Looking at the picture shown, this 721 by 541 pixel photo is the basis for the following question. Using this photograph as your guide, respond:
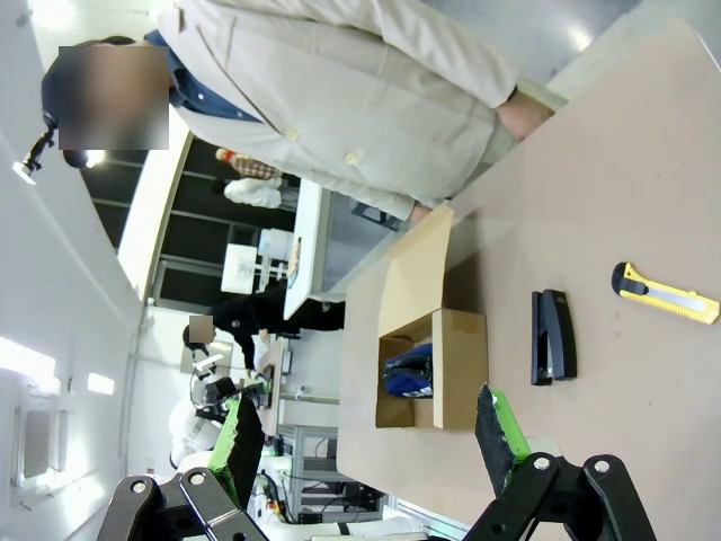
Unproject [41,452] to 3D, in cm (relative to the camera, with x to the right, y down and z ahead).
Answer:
(-226.2, 122.3, 209.2)

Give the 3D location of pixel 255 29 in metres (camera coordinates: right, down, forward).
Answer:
(-0.161, -0.382, 0.535)

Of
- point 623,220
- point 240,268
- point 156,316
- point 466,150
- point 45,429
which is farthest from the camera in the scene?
point 156,316

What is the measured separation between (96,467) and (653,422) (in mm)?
4625

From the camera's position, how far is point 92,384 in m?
3.38

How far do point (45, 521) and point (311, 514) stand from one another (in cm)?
203.6

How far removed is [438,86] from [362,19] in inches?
6.87

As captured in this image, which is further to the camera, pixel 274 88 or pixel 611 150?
pixel 274 88

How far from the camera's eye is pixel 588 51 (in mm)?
1325

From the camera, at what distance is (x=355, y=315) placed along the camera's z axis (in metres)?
1.22

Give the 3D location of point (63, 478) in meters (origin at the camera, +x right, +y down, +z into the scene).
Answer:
(-2.414, 1.615, 2.436)

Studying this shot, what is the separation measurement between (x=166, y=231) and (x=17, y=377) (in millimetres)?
4486

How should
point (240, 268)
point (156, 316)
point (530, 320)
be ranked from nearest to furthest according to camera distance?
point (530, 320) → point (240, 268) → point (156, 316)

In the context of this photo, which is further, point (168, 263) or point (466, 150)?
point (168, 263)

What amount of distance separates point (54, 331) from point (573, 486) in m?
3.36

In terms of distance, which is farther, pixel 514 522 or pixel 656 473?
pixel 656 473

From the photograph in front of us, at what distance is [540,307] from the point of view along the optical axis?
492mm

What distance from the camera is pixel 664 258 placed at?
0.35 metres

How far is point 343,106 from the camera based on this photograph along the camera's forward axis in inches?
25.34

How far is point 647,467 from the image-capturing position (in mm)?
316

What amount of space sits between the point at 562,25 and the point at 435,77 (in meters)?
1.43

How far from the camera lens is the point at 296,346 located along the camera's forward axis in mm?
5487

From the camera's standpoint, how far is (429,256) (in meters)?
0.70
